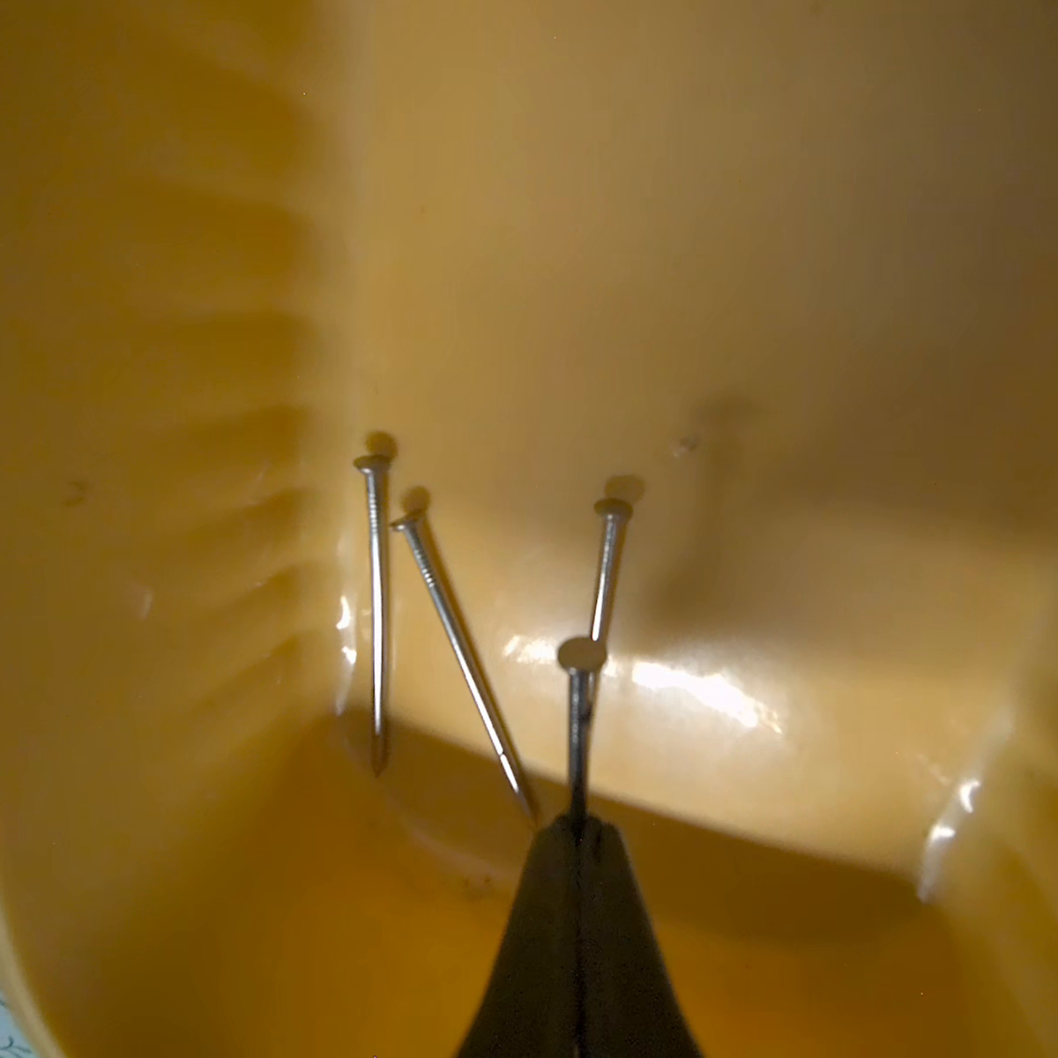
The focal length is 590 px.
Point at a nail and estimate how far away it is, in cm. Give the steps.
Position in the image: (408, 526)
Edge pixels: (406, 515), (527, 786)
Apparent span = sqrt((527 - 406)**2 + (786 - 515)**2) = 297 px
Physical span ~ 6.3 cm
Distance from the camera = focal length * physical span / apparent span = 590 * 6.3 / 297 = 12.5 cm
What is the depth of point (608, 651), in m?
0.119
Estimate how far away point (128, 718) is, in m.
0.094
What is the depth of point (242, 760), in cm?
11.8
